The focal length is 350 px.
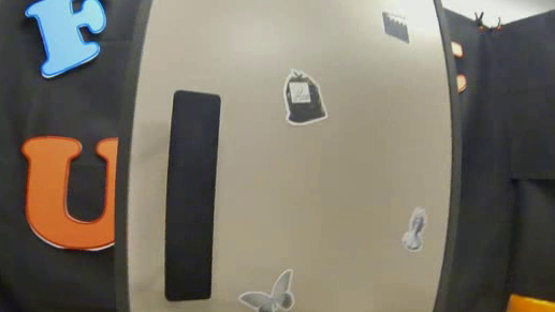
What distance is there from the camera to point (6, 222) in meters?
0.592

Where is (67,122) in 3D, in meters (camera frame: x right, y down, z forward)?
(-0.478, -0.103, 0.683)

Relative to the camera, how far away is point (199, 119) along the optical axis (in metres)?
0.290

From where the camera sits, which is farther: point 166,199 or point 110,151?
point 110,151

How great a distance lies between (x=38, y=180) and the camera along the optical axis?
0.633 metres

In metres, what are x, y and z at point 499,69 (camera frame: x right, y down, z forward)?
(0.778, -0.374, 0.993)

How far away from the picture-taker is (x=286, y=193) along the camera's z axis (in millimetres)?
311

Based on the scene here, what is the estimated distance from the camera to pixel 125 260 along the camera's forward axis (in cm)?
26.2

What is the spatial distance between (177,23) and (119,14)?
638 millimetres

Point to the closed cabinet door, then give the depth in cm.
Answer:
[296,187], 31.6 cm

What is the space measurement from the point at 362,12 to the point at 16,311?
962mm

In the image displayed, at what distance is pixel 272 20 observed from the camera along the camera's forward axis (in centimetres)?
32.6

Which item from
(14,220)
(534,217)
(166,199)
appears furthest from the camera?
(534,217)

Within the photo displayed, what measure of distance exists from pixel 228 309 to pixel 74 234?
0.530m

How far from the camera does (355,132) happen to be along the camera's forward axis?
34.5cm

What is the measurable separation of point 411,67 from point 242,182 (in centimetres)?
26.3

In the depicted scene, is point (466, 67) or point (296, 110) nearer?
point (296, 110)

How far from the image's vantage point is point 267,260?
299mm
